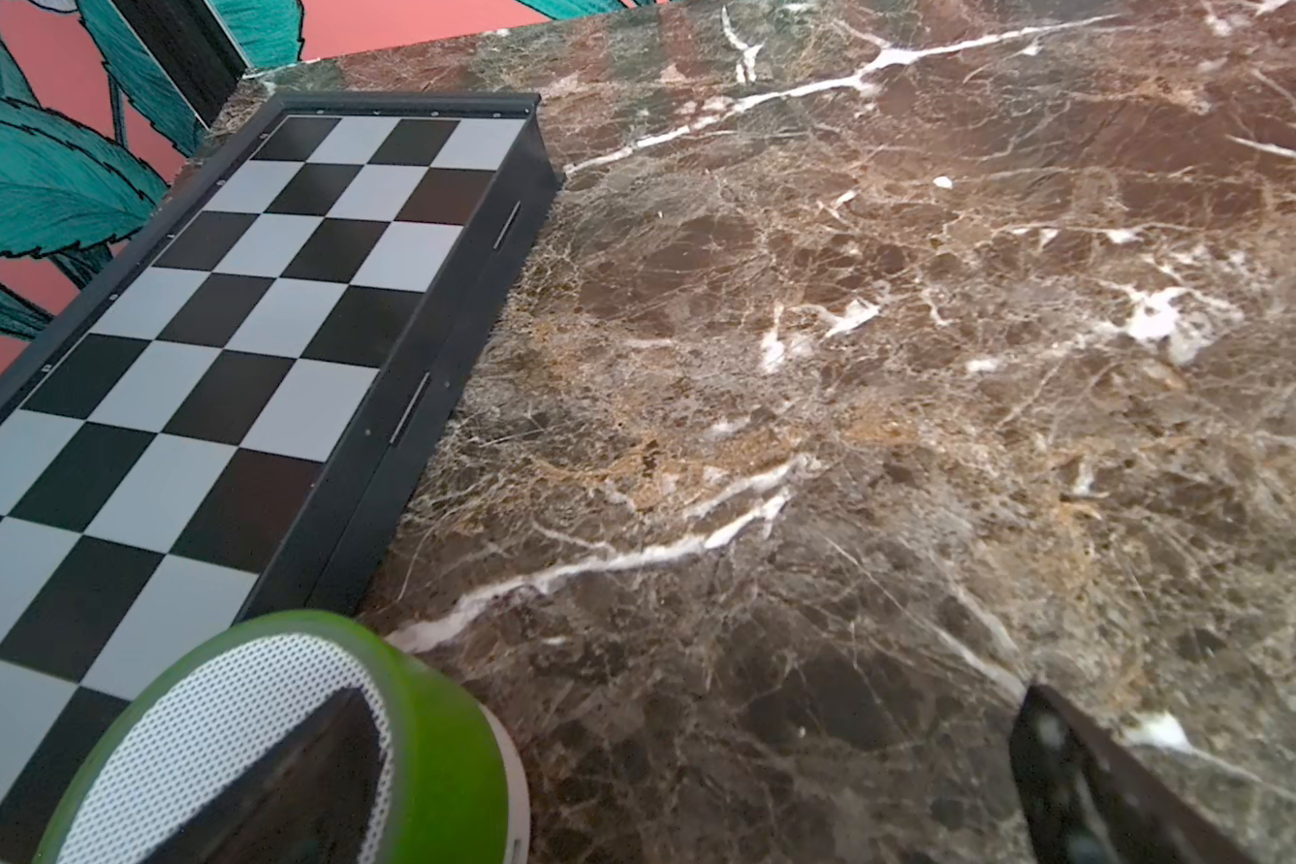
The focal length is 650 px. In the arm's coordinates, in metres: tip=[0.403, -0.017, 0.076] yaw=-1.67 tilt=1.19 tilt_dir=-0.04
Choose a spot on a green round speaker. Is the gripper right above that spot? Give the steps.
Green round speaker: pixel (441, 791)
Spot straight below the gripper: (732, 798)
Gap right in the picture ≈ -0.038 m
Gap up in the picture ≈ -0.007 m
Picture right, in the arm's axes = (cos(yaw), sin(yaw)) = (cos(-1.67), sin(-1.67)) = (-0.099, -0.995)
Picture up, in the arm's axes = (-sin(yaw), cos(yaw)) = (0.995, -0.099)
Move = gap right × picture right + gap up × picture up = -0.038 × (-0.099, -0.995) + (-0.007) × (0.995, -0.099) = (-0.003, 0.039) m
Goal = tip + move = (0.403, -0.017) + (-0.003, 0.039) = (0.400, 0.022) m
Distance to move = √((-0.003)² + 0.039²) = 0.039 m
Lined up (within 0.02 m)? 0.039 ≥ 0.02, so no
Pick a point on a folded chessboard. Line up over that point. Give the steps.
Folded chessboard: pixel (179, 408)
Spot straight below the gripper: (732, 798)
Gap right in the picture ≈ -0.148 m
Gap up in the picture ≈ 0.085 m
Picture right, in the arm's axes = (cos(yaw), sin(yaw)) = (cos(-1.67), sin(-1.67)) = (-0.099, -0.995)
Picture up, in the arm's axes = (-sin(yaw), cos(yaw)) = (0.995, -0.099)
Move = gap right × picture right + gap up × picture up = -0.148 × (-0.099, -0.995) + 0.085 × (0.995, -0.099) = (0.099, 0.139) m
Goal = tip + move = (0.403, -0.017) + (0.099, 0.139) = (0.502, 0.122) m
Distance to move = √(0.099² + 0.139²) = 0.171 m
Lined up already (within 0.02 m)? 0.171 ≥ 0.02, so no
